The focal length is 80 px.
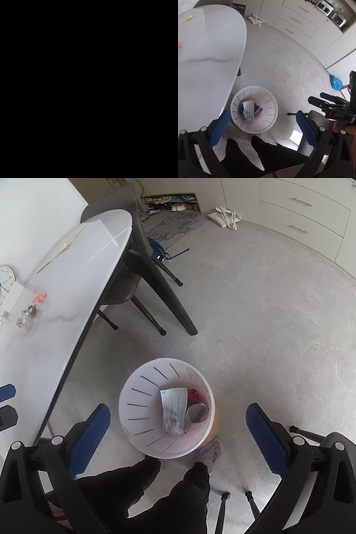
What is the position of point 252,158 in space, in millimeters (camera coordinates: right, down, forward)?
(-161, 833, 749)

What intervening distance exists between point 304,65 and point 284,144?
53.66 inches

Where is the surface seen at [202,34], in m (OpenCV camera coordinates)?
(-0.258, -0.224, 0.215)

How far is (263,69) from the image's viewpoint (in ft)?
3.72

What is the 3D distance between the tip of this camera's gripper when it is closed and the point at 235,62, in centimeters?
16.8

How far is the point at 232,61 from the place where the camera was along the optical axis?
22.0 cm

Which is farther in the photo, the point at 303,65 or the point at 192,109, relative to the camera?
the point at 303,65

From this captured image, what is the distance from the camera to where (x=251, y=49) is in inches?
46.36

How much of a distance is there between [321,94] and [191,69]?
0.42 m

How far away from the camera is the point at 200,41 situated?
205mm

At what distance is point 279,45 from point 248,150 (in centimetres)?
169.3

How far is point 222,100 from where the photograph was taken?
0.18 meters

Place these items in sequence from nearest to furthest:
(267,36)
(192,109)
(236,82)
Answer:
(192,109) < (236,82) < (267,36)

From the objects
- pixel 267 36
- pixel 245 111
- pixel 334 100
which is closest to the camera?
pixel 334 100

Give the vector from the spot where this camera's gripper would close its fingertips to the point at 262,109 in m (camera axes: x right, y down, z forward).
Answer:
(-0.029, 0.120, 0.485)

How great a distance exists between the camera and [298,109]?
1.12 meters

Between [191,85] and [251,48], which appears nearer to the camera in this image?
[191,85]

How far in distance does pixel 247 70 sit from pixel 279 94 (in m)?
0.52

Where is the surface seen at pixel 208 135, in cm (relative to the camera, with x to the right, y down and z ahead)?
(-5.5, 4.5, 5.8)

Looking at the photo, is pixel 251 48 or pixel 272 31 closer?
pixel 251 48

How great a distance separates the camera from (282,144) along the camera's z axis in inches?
35.70

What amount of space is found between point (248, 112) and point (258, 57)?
0.88 m

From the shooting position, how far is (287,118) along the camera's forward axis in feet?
3.37

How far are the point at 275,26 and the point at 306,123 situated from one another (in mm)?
1968

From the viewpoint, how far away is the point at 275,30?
1.53 m

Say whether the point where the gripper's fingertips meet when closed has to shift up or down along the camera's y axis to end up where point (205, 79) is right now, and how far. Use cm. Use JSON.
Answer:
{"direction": "up", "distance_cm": 6.0}

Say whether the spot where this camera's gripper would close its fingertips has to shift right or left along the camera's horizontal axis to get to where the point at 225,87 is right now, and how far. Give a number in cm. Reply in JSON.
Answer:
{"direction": "left", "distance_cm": 9.7}
